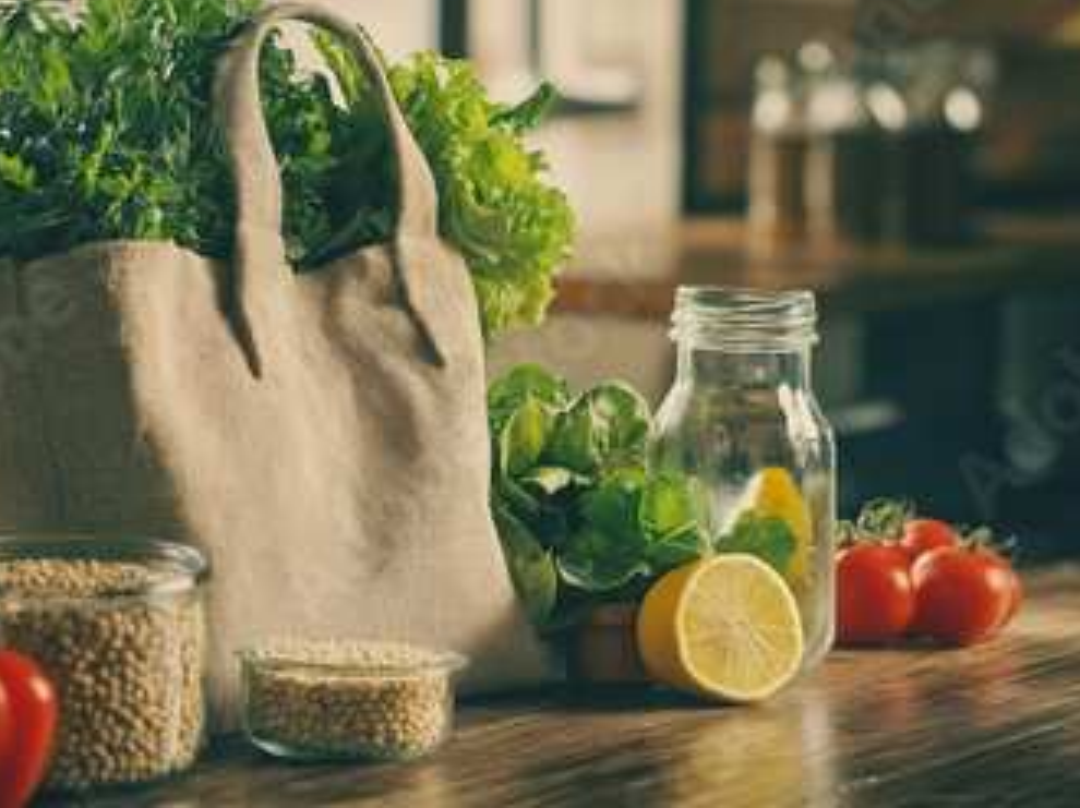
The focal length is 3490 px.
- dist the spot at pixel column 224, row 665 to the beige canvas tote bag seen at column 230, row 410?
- about 0.3ft
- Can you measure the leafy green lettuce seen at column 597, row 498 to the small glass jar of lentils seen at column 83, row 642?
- about 0.9ft
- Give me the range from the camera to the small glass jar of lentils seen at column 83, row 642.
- about 3.9ft
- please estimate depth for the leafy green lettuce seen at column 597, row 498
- about 4.7ft
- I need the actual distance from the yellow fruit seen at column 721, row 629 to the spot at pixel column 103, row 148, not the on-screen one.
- about 1.1ft
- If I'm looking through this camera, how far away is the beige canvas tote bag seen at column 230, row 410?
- about 4.3ft
